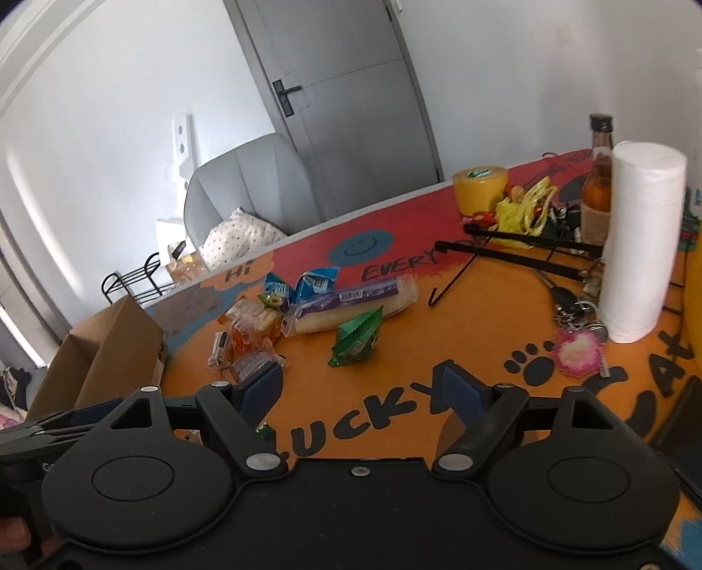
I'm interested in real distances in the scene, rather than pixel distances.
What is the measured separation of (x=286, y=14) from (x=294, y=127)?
73.1 cm

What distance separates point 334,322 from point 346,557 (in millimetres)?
283

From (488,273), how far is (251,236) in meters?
0.857

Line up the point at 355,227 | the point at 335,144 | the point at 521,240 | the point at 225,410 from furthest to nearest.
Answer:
the point at 335,144, the point at 355,227, the point at 521,240, the point at 225,410

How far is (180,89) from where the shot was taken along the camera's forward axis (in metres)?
1.471

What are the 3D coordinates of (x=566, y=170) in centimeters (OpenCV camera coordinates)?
(35.8, -20.7, 46.0)

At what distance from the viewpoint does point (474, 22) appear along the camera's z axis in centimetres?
76.2

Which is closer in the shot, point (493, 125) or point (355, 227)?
point (355, 227)

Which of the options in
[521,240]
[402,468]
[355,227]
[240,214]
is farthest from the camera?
[240,214]

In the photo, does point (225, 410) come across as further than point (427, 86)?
No

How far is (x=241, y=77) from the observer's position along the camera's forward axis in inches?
59.61

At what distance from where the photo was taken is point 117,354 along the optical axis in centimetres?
27.7

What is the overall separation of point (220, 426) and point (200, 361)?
0.342 metres

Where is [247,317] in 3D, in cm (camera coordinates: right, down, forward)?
(-13.1, 3.2, 36.2)

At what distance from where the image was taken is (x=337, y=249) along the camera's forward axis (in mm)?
473

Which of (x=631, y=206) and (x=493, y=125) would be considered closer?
(x=631, y=206)

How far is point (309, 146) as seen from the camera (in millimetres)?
1804

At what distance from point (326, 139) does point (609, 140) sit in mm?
1797

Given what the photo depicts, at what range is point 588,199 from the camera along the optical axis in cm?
26.8

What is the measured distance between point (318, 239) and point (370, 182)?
1.572m

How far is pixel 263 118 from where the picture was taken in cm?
166.9

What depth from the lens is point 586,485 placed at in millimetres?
42

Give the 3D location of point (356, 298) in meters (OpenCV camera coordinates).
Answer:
(-0.004, 0.008, 0.309)
